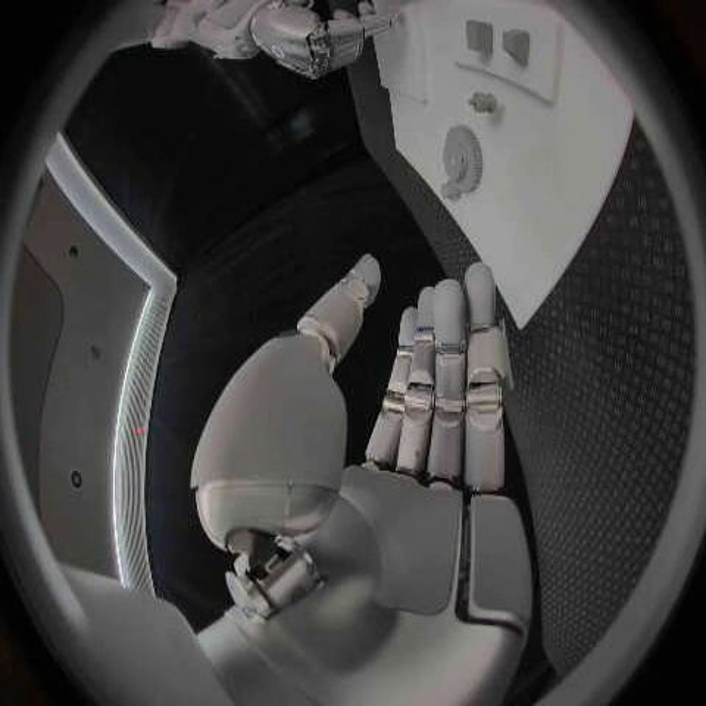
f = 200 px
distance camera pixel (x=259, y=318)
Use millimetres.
Pixel (x=259, y=318) is at a depth of 1078 mm.
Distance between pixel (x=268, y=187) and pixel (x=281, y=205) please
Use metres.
Pixel (x=268, y=187) and pixel (x=281, y=205) sit about 0.163 m from each other.
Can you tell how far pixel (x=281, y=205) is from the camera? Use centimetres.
The camera sees pixel (x=281, y=205) at a depth of 134.2 cm.
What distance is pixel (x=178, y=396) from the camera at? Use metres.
The z-distance from the camera to pixel (x=178, y=396) is 1.055 m.
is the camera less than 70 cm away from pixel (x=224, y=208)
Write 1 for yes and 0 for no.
0
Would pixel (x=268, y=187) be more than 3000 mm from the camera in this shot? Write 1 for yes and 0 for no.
0
